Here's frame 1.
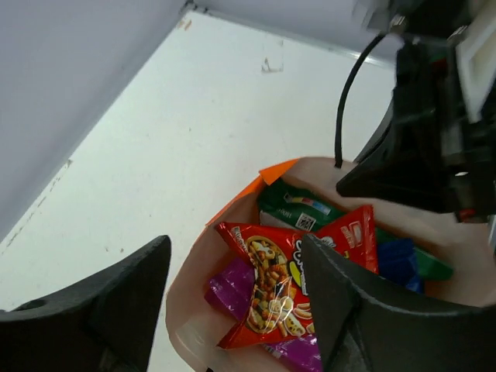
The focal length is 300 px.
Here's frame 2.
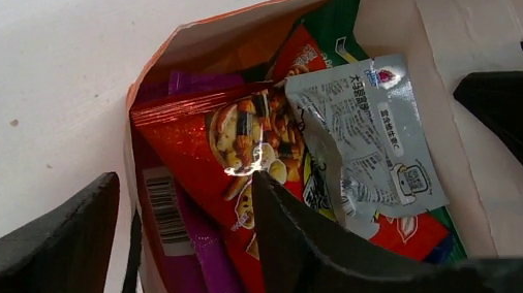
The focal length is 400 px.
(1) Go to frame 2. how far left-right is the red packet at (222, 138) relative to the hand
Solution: Right by 0.6 inches.
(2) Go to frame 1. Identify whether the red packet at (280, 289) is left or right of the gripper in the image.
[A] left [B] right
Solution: B
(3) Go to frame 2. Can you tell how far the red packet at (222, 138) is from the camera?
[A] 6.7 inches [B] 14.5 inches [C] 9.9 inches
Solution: A
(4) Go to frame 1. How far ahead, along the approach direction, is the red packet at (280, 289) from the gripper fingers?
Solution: 0.8 inches.
